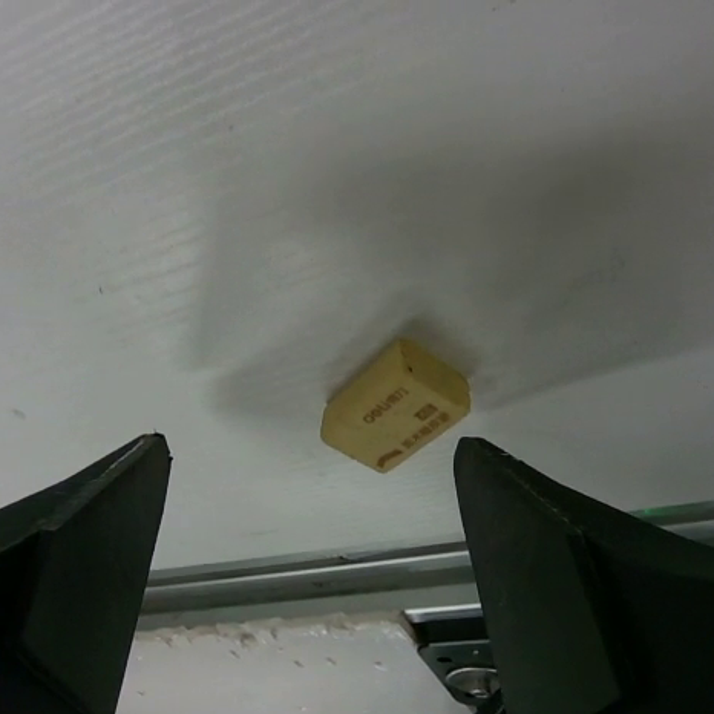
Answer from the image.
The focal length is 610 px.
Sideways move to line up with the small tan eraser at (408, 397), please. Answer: 23mm to the right or so.
